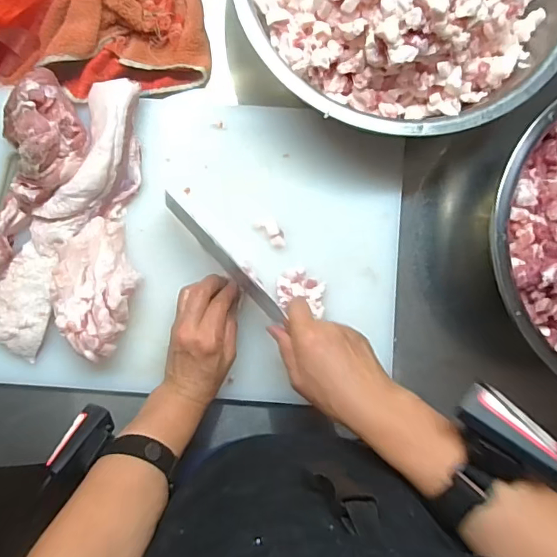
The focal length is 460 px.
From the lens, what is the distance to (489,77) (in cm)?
47.4

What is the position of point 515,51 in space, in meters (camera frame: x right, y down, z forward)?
(0.237, -0.233, 0.479)

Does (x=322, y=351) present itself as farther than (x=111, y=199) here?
No

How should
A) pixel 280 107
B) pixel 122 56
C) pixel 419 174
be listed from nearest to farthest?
pixel 122 56 < pixel 280 107 < pixel 419 174

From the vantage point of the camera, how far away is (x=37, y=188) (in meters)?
0.437

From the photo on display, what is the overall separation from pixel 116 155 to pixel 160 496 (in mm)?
331

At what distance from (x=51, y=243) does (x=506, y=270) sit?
46.1 cm

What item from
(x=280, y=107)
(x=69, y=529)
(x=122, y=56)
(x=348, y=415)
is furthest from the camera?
(x=280, y=107)

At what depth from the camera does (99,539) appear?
350 millimetres

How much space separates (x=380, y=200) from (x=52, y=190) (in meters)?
0.362

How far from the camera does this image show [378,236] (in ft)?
1.761

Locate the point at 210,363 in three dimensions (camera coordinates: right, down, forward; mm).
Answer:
(-70, 82, 461)

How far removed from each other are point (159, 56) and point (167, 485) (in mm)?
435

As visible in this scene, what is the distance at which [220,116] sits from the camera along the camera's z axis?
0.504 meters

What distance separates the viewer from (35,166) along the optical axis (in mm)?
425

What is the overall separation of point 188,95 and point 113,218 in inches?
6.46

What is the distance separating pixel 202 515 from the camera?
37.3 cm

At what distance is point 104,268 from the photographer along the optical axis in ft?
1.543

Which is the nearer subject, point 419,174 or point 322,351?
point 322,351

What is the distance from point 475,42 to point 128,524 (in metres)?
0.529

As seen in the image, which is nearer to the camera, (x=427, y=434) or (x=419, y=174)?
(x=427, y=434)

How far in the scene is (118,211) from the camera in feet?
1.578

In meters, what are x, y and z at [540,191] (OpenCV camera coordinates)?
(0.255, -0.091, 0.487)
